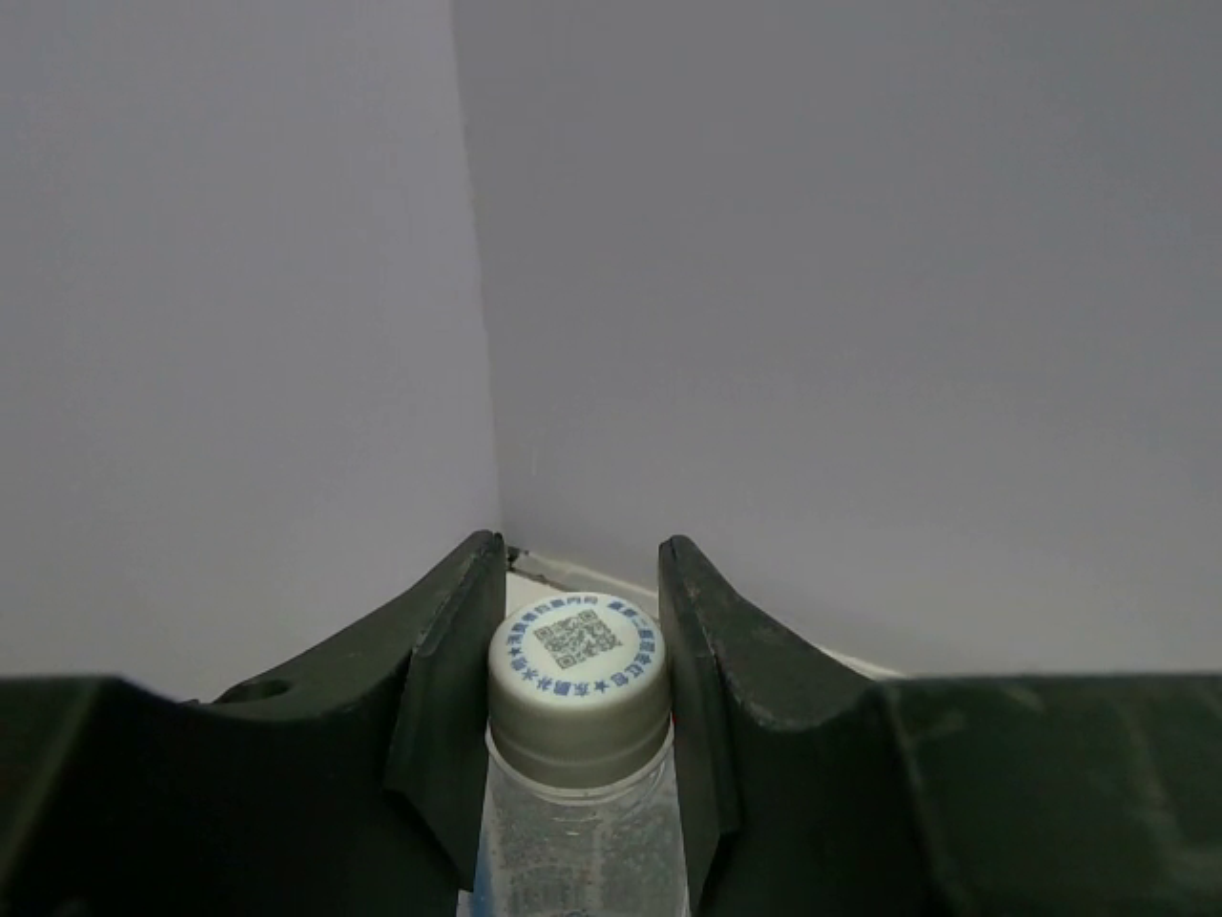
Input: The white cap width? Report lengths in centimeters.
Output: 2.7
Input: Say the depth of the white cap. Report lengths in centimeters.
Output: 11.1
